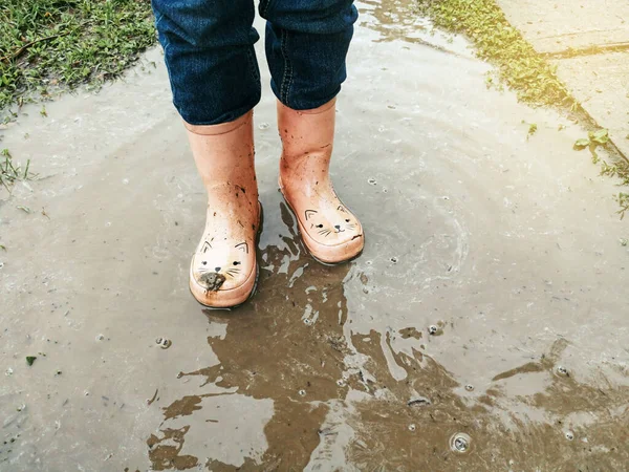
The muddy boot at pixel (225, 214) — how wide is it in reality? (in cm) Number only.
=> 6.4
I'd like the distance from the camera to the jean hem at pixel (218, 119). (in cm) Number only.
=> 85.1
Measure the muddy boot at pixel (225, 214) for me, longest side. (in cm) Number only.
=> 23.3
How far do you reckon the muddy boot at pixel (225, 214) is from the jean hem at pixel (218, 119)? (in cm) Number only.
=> 14.1
